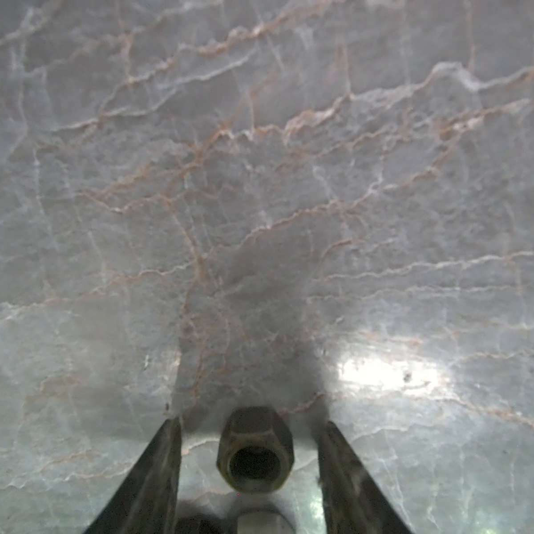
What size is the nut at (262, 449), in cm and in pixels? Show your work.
Physical span ≈ 2.1 cm
Opposite edges: (218, 449), (293, 449)
Apparent span = 293 − 218 = 75 px
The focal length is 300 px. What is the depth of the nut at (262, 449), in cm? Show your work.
Distance = focal length × physical span / apparent span = 300 × 2.1 / 75 = 8.4 cm
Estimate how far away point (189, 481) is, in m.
0.10
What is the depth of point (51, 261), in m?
0.08
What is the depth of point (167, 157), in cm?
7.4
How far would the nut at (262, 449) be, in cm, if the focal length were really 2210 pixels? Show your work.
Distance = focal length × physical span / apparent span = 2210 × 2.1 / 75 = 61.9 cm
